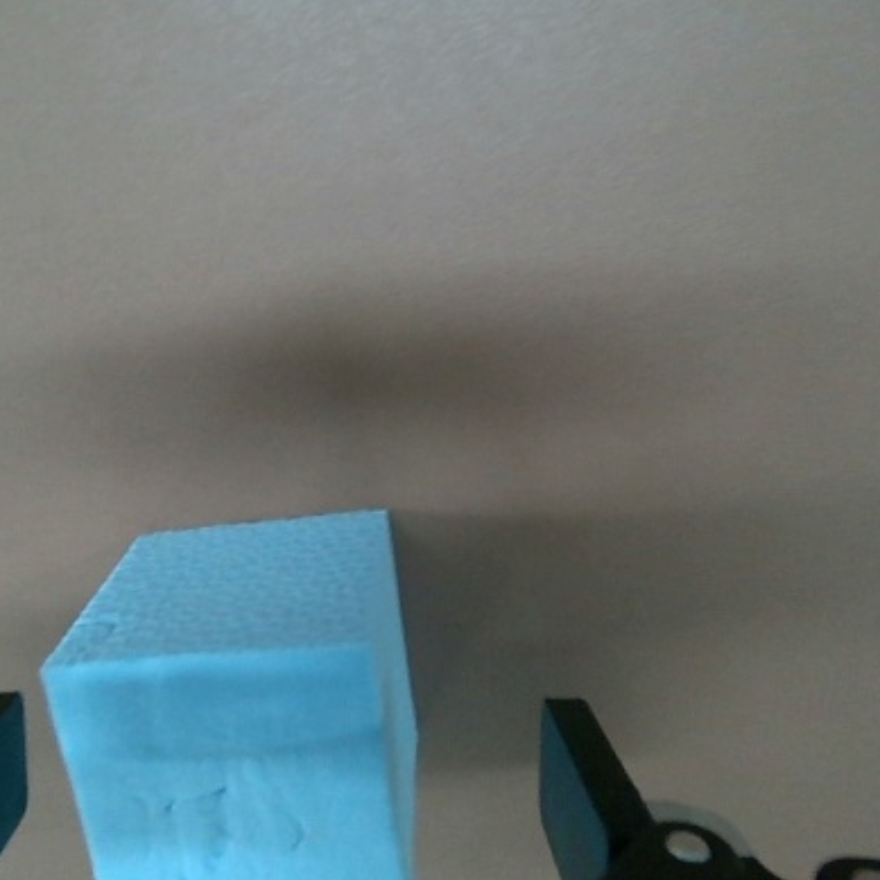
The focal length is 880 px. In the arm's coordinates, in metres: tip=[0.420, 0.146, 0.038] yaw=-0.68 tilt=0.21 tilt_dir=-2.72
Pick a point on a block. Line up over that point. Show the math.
Block: at (247, 725)
Going straight down, the gripper lands at: (286, 714)
Error right in the image ≈ -0.002 m
Error up in the image ≈ 0.017 m
Image right, in the arm's axes = (cos(yaw), sin(yaw)) = (cos(-0.68), sin(-0.68)) = (0.778, -0.629)
Image up, in the arm's axes = (-sin(yaw), cos(yaw)) = (0.629, 0.778)
Move = error right * image right + error up * image up = -0.002 * (0.778, -0.629) + 0.017 * (0.629, 0.778) = (0.009, 0.014) m
New position = tip + move = (0.420, 0.146) + (0.009, 0.014) = (0.429, 0.160) m
Length of the move = sqrt(0.009^2 + 0.014^2) = 0.017 m
Already lined up (within 0.02 m)? 0.017 < 0.02, so yes
